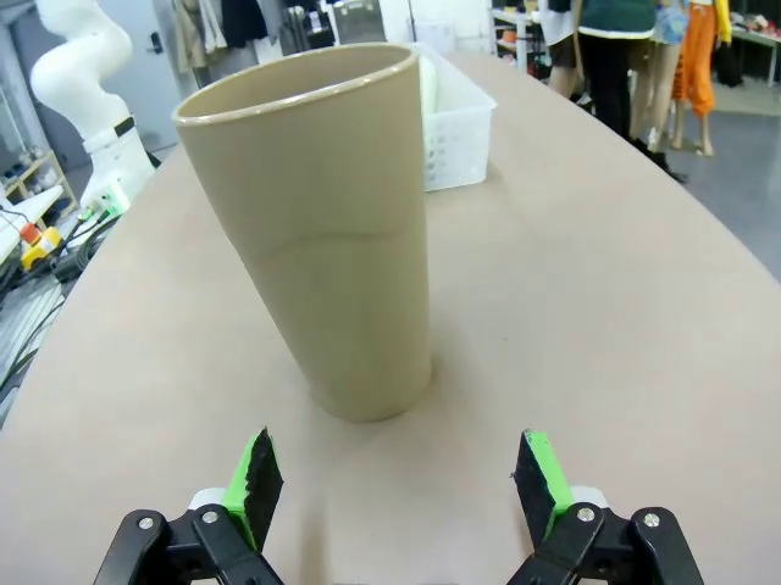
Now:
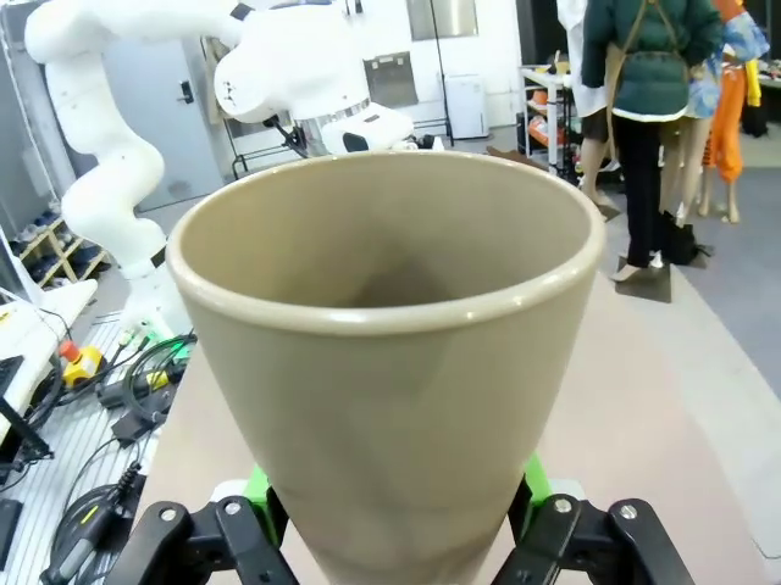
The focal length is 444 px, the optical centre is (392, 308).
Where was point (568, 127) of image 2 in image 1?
[537, 61]
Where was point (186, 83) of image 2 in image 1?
[155, 34]
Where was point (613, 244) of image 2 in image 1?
hidden
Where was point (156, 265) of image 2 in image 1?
[119, 134]
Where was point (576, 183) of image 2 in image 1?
hidden
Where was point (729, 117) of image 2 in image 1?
[699, 51]
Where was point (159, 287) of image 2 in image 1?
[120, 156]
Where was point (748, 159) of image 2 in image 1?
[722, 101]
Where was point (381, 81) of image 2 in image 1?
[350, 25]
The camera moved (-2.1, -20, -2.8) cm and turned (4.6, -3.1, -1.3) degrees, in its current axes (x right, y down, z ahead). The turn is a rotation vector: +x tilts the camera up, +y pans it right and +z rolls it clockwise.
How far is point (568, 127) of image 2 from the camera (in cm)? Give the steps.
Match in image 1: (537, 61)
Lens distortion: too large to triangulate
Depth by eye ≈ 257.7 cm
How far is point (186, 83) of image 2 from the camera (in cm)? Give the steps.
Match in image 1: (155, 34)
Lens distortion: too large to triangulate
Depth by eye ≈ 312.1 cm
